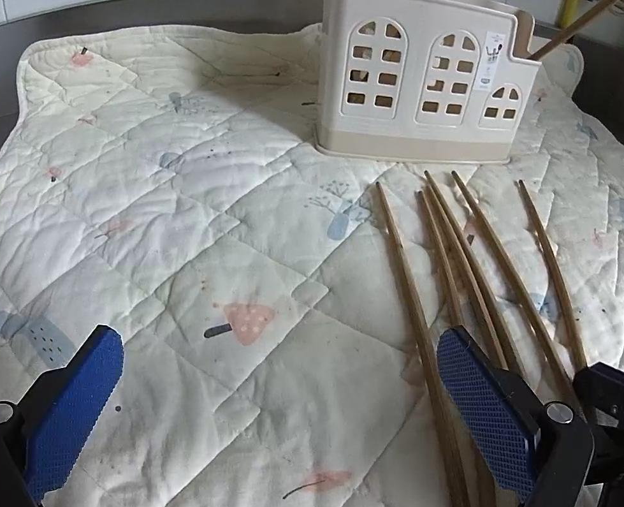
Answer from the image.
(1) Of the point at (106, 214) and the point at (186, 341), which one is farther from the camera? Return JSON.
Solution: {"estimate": "point at (106, 214)"}
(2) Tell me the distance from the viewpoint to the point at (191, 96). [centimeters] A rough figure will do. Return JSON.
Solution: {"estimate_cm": 38}
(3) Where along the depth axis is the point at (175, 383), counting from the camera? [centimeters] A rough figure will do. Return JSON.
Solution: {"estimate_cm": 17}
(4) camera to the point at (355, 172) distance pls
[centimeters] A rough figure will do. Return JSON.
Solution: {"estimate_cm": 30}
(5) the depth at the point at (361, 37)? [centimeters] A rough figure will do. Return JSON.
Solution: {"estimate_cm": 25}
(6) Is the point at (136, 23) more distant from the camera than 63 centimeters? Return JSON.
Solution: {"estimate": false}
